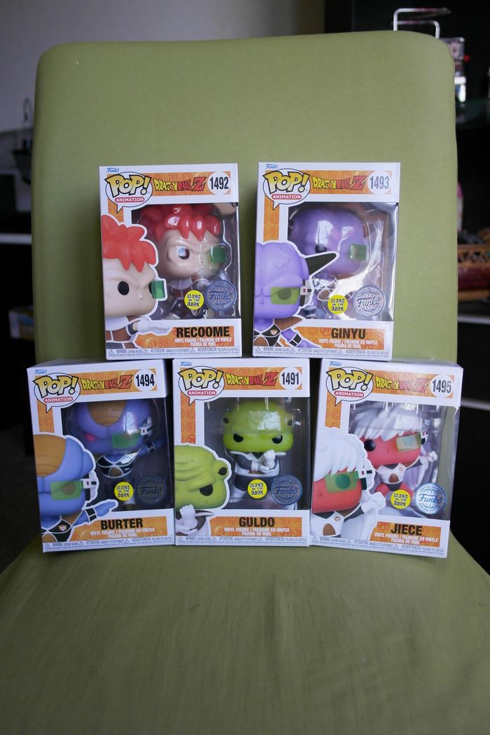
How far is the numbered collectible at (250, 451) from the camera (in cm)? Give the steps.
Opposite edges: (241, 358), (241, 546)
Actual size ≈ 17.2 cm
Size in pixels = 546 − 358 = 188 px
Focal length ≈ 610 px
Distance = focal length × actual size / size in pixels = 610 × 17.2 / 188 = 55.8 cm
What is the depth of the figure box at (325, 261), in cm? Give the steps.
Opposite edges: (324, 162), (323, 356)
Actual size ≈ 17.4 cm
Size in pixels = √((324 − 323)² + (356 − 162)²) = 194 px
Distance = focal length × actual size / size in pixels = 610 × 17.4 / 194 = 54.7 cm
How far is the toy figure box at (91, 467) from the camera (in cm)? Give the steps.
Opposite edges: (100, 362), (100, 548)
Actual size ≈ 17.3 cm
Size in pixels = 548 − 362 = 186 px
Distance = focal length × actual size / size in pixels = 610 × 17.3 / 186 = 56.7 cm
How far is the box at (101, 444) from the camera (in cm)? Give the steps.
Opposite edges: (101, 362), (101, 548)
Actual size ≈ 17.3 cm
Size in pixels = 548 − 362 = 186 px
Distance = focal length × actual size / size in pixels = 610 × 17.3 / 186 = 56.7 cm
